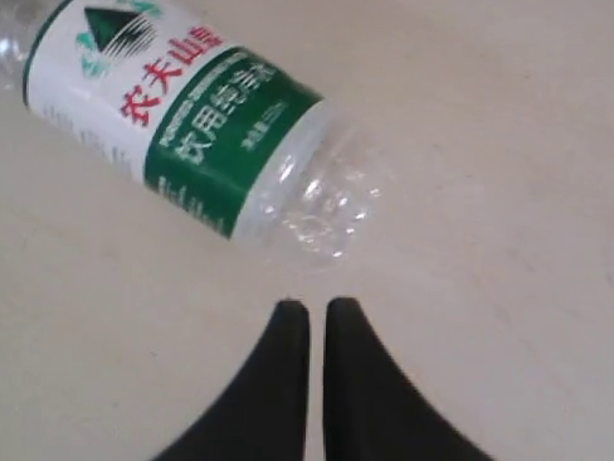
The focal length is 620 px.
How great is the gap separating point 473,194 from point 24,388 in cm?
20.1

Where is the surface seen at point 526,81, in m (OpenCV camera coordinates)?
(0.092, -0.062, 0.254)

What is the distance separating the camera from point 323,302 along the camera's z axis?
0.255 meters

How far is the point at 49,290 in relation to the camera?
10.58 inches

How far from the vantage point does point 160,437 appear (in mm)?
258

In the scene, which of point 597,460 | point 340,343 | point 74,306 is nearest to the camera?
point 340,343

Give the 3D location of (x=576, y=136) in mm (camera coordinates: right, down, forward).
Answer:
(110, -38, 250)

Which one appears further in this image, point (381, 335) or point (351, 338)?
point (381, 335)

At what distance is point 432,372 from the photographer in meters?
0.248

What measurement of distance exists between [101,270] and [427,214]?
0.138 m

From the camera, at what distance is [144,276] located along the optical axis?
265mm

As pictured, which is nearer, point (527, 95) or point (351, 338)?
point (351, 338)

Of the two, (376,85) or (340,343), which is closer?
(340,343)

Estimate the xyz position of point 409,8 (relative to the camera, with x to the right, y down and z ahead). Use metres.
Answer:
(0.045, -0.097, 0.263)

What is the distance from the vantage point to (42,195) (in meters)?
0.273

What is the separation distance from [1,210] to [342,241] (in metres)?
0.149

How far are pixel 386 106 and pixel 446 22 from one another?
45 mm

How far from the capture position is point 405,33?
0.262m

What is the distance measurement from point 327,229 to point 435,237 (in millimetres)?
44

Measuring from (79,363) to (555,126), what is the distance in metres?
0.218

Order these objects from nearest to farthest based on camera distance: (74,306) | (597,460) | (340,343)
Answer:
(340,343) → (597,460) → (74,306)

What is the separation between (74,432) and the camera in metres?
0.262

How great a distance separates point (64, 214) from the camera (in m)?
0.271
